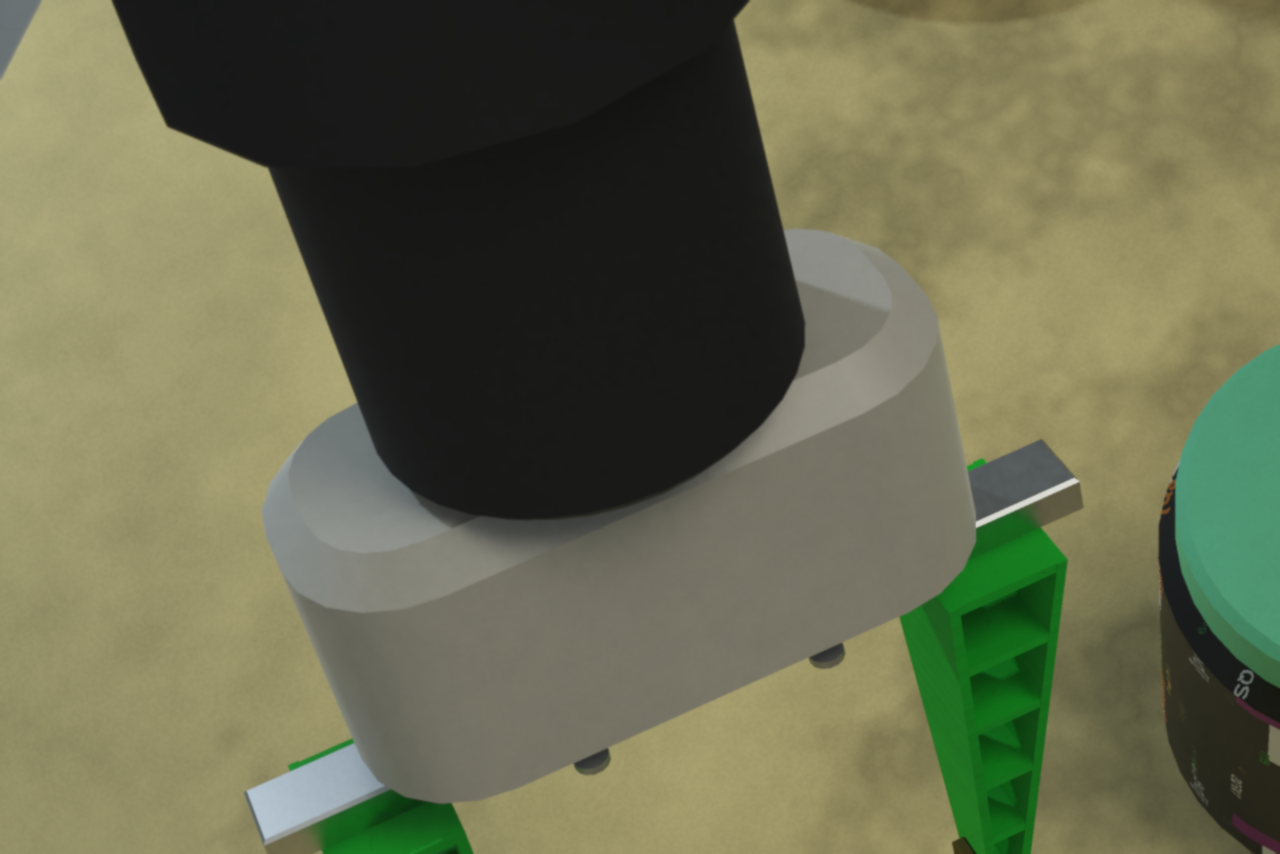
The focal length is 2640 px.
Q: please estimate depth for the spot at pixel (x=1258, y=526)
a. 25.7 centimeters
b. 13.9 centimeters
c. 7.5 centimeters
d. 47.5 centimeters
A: d
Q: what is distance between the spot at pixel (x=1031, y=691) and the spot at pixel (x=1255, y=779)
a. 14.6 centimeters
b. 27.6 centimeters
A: a
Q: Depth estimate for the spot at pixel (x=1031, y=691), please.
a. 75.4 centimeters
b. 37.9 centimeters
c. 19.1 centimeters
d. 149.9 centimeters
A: b
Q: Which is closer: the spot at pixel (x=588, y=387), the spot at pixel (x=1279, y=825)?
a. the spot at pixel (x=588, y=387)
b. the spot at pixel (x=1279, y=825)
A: a
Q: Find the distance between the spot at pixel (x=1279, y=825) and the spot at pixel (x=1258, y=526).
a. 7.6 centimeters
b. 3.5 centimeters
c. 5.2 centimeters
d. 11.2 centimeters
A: a
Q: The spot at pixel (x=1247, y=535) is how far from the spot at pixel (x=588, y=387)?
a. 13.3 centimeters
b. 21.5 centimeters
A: b
